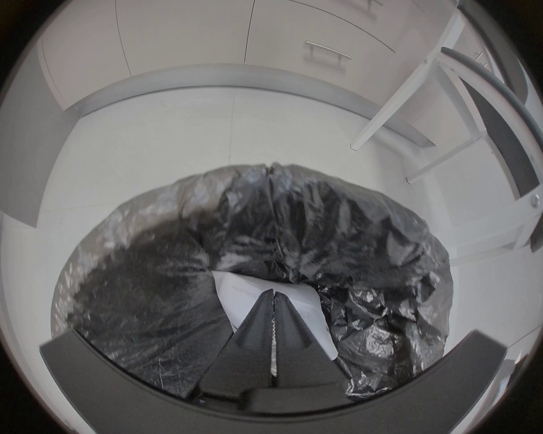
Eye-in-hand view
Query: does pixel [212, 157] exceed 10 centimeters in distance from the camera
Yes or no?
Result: yes
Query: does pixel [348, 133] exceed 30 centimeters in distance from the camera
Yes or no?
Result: yes
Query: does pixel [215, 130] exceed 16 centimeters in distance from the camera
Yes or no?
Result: yes
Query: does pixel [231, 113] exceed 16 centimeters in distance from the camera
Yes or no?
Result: yes
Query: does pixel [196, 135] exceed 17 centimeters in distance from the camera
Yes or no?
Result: yes
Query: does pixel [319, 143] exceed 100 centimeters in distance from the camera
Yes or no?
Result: no
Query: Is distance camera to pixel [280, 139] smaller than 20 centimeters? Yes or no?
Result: no
